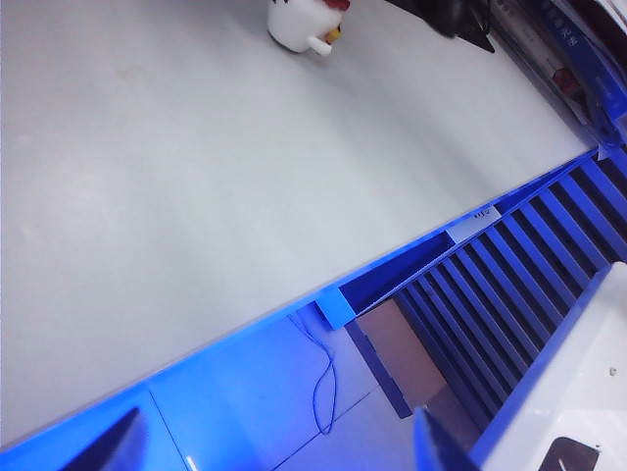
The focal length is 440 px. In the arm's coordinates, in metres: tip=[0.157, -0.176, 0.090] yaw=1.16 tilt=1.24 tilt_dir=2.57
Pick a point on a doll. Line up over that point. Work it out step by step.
Doll: pixel (299, 22)
Where the gripper would land: below the picture
Offset right in the picture ≈ 0.007 m
Offset up in the picture ≈ 0.266 m
Picture right, in the arm's axes = (cos(yaw), sin(yaw)) = (cos(1.16), sin(1.16)) = (0.399, 0.917)
Picture up, in the arm's axes = (-sin(yaw), cos(yaw)) = (-0.917, 0.399)
Move = offset right · picture right + offset up · picture up = 0.007 · (0.399, 0.917) + 0.266 · (-0.917, 0.399) = (-0.241, 0.113) m
Target = tip + move = (0.157, -0.176) + (-0.241, 0.113) = (-0.084, -0.063) m
Length of the move = √((-0.241)² + 0.113²) = 0.266 m
Already lined up (within 0.02 m)? 0.266 ≥ 0.02, so no
